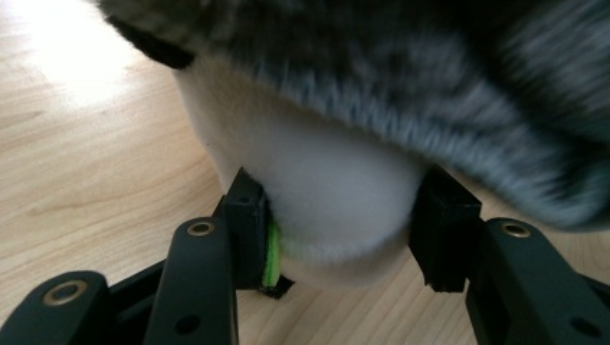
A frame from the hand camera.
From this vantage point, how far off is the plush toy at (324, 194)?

3.1 in.

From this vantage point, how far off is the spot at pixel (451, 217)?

2.9 in.

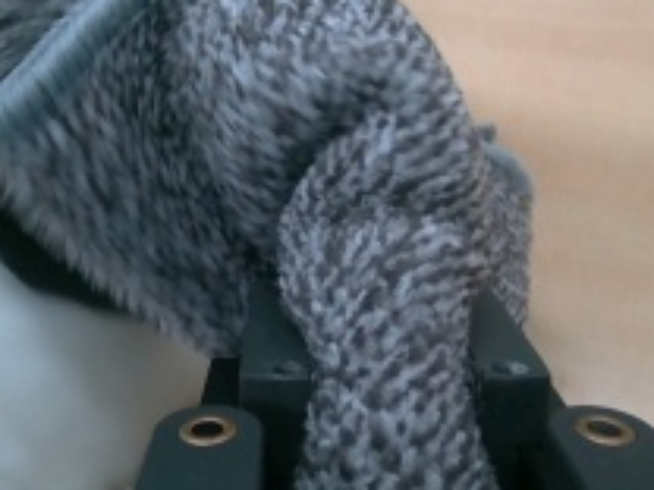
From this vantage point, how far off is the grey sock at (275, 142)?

3.4 in.

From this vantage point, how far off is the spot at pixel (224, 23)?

3.4 in.

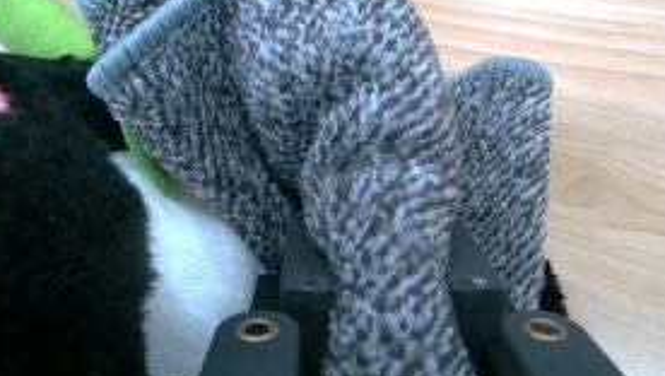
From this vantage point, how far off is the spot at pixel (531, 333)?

2.8 in.

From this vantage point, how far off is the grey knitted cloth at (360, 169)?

3.2 in.

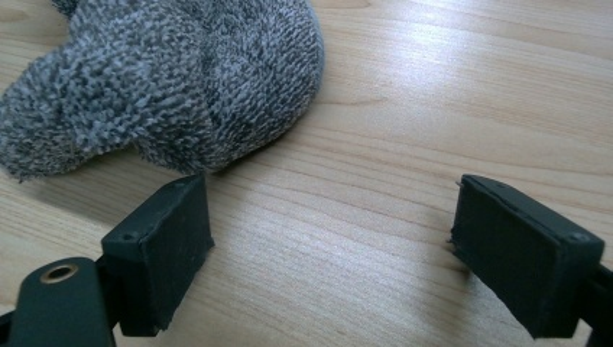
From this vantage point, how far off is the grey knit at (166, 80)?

3.2 in.

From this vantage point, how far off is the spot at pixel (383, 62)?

5.6 in.

